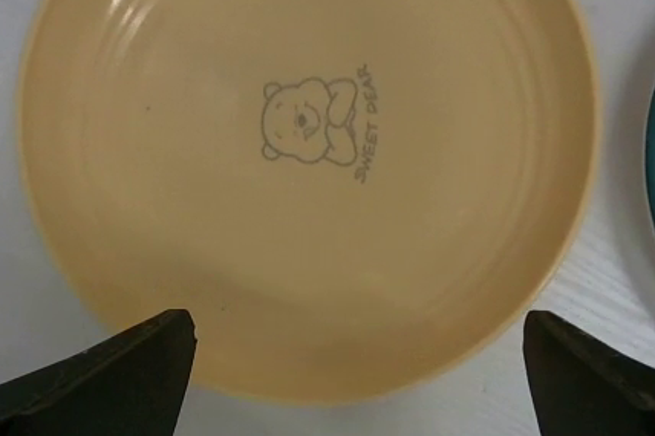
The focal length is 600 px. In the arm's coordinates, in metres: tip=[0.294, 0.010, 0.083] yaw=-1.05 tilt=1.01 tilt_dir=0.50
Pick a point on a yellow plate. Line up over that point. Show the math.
Yellow plate: at (308, 129)
Spot straight below the gripper: (369, 325)
Offset right in the image ~ -0.023 m
Offset up in the image ~ 0.074 m
Image right, in the arm's axes = (cos(yaw), sin(yaw)) = (cos(-1.05), sin(-1.05)) = (0.498, -0.867)
Image up, in the arm's axes = (-sin(yaw), cos(yaw)) = (0.867, 0.498)
Move = offset right * image right + offset up * image up = -0.023 * (0.498, -0.867) + 0.074 * (0.867, 0.498) = (0.053, 0.057) m
Goal = tip + move = (0.294, 0.010) + (0.053, 0.057) = (0.347, 0.067) m
Distance to move = sqrt(0.053**2 + 0.057**2) = 0.078 m
Lined up to begin with (within 0.02 m)? 0.078 >= 0.02, so no
